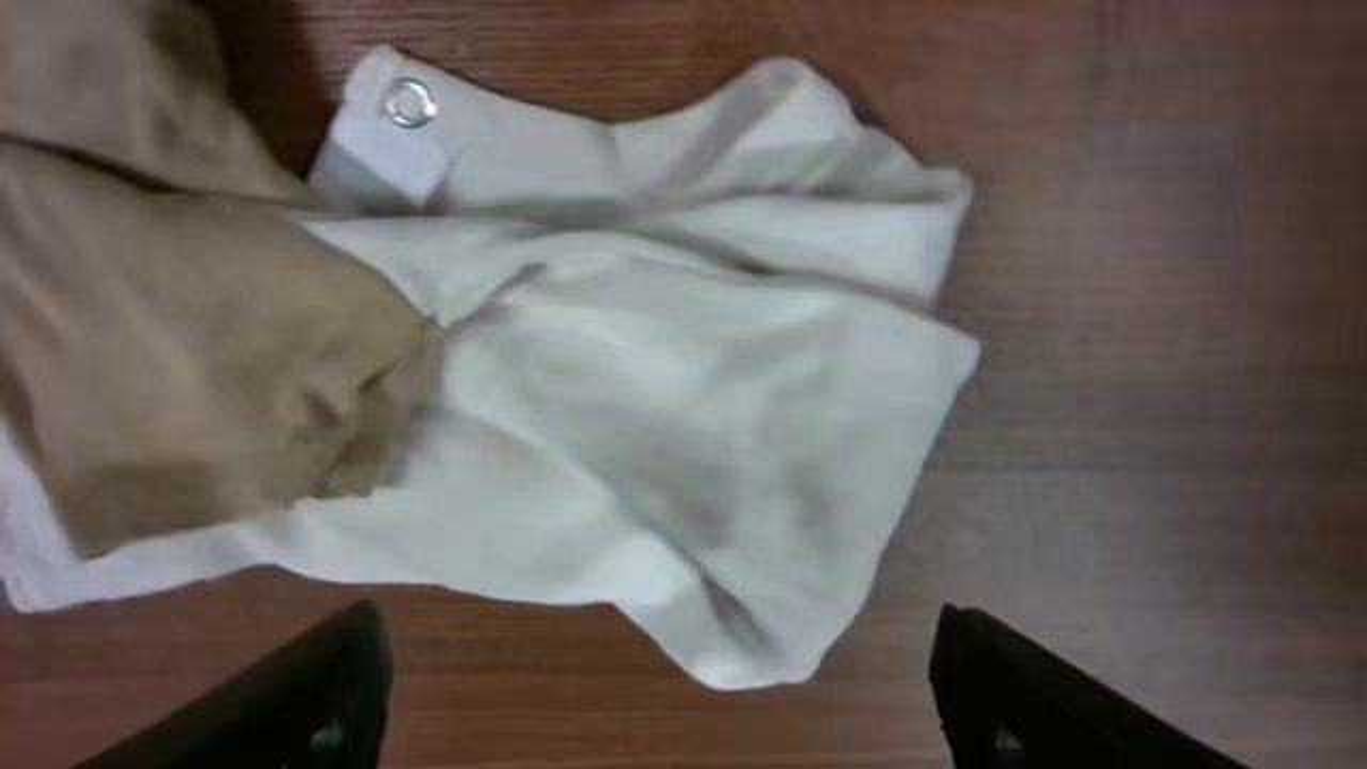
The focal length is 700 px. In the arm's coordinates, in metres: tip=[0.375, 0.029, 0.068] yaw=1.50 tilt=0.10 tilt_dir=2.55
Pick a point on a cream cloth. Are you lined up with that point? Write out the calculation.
Cream cloth: pixel (705, 370)
Where the gripper would land: (662, 423)
Offset right in the image ≈ 0.010 m
Offset up in the image ≈ 0.014 m
Image right, in the arm's axes = (cos(yaw), sin(yaw)) = (cos(1.50), sin(1.50)) = (0.071, 0.997)
Image up, in the arm's axes = (-sin(yaw), cos(yaw)) = (-0.997, 0.071)
Move = offset right × image right + offset up × image up = 0.010 × (0.071, 0.997) + 0.014 × (-0.997, 0.071) = (-0.013, 0.011) m
Goal = tip + move = (0.375, 0.029) + (-0.013, 0.011) = (0.362, 0.040) m
Distance to move = √((-0.013)² + 0.011²) = 0.017 m
Lined up (within 0.02 m)? 0.017 < 0.02, so yes
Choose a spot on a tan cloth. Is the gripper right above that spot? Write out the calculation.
Tan cloth: pixel (216, 353)
Where the gripper would land: (662, 423)
Offset right in the image ≈ -0.102 m
Offset up in the image ≈ 0.018 m
Image right, in the arm's axes = (cos(yaw), sin(yaw)) = (cos(1.50), sin(1.50)) = (0.071, 0.997)
Image up, in the arm's axes = (-sin(yaw), cos(yaw)) = (-0.997, 0.071)
Move = offset right × image right + offset up × image up = -0.102 × (0.071, 0.997) + 0.018 × (-0.997, 0.071) = (-0.025, -0.100) m
Goal = tip + move = (0.375, 0.029) + (-0.025, -0.100) = (0.350, -0.071) m
Distance to move = √((-0.025)² + (-0.100)²) = 0.103 m
Lined up (within 0.02 m)? 0.103 ≥ 0.02, so no
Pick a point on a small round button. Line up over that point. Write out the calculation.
Small round button: pixel (411, 103)
Where the gripper would land: (662, 423)
Offset right in the image ≈ -0.052 m
Offset up in the image ≈ 0.071 m
Image right, in the arm's axes = (cos(yaw), sin(yaw)) = (cos(1.50), sin(1.50)) = (0.071, 0.997)
Image up, in the arm's axes = (-sin(yaw), cos(yaw)) = (-0.997, 0.071)
Move = offset right × image right + offset up × image up = -0.052 × (0.071, 0.997) + 0.071 × (-0.997, 0.071) = (-0.074, -0.047) m
Goal = tip + move = (0.375, 0.029) + (-0.074, -0.047) = (0.301, -0.018) m
Distance to move = √((-0.074)² + (-0.047)²) = 0.088 m
Lined up to begin with (within 0.02 m)? 0.088 ≥ 0.02, so no
